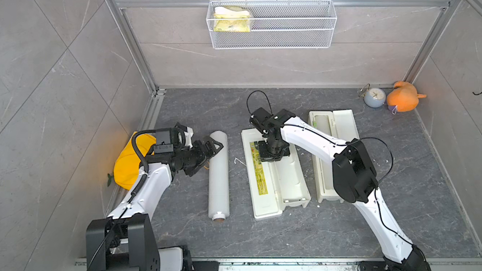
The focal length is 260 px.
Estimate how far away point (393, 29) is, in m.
1.041
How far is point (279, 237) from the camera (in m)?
0.822
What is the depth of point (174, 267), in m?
0.613
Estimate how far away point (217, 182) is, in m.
0.885
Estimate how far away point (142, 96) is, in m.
1.193
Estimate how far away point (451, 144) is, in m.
0.984
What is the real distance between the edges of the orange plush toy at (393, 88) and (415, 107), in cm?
11.5
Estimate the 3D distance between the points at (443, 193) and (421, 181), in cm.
7.5
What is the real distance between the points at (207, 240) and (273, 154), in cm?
33.4
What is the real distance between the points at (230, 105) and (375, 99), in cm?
63.1
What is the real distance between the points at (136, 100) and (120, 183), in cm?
38.3
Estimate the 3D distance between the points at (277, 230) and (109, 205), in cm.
60.2
